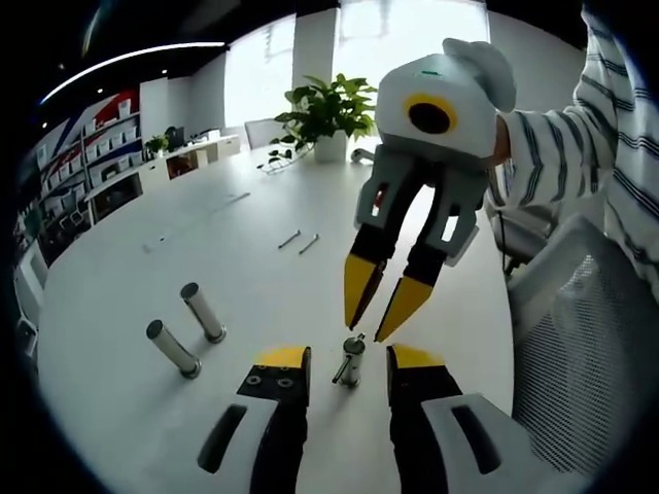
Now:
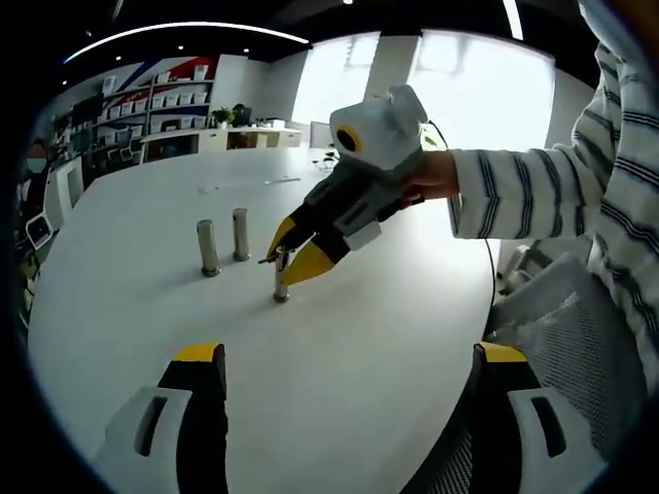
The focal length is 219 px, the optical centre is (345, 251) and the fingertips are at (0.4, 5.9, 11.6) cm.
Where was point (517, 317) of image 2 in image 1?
[538, 294]
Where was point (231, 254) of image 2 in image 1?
[202, 337]
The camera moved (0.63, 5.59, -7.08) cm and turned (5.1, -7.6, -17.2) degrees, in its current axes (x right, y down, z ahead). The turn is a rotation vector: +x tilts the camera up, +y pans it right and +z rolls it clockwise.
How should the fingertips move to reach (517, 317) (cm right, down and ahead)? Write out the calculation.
Same point in image 1: (538, 294)
Lens distortion: too large to triangulate
Estimated depth ≈ 22.9 cm
Right of the camera ≈ 24.5 cm
Down from the camera ≈ 9.3 cm
From the fingertips = (right, down, depth) - fingertips = (24.5, 9.3, 22.9) - (0.4, 5.9, 11.6) = (24.1, 3.4, 11.3) cm
Between the fingers? no
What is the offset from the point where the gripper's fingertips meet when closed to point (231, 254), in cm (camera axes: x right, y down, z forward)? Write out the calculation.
Same point in image 1: (202, 337)
Lens distortion: too large to triangulate
Estimated depth ≈ 26.6 cm
Right of the camera ≈ -15.3 cm
Down from the camera ≈ 0.4 cm
From the fingertips = (right, down, depth) - fingertips = (-15.3, 0.4, 26.6) - (0.4, 5.9, 11.6) = (-15.7, -5.5, 15.0) cm
Between the fingers? no
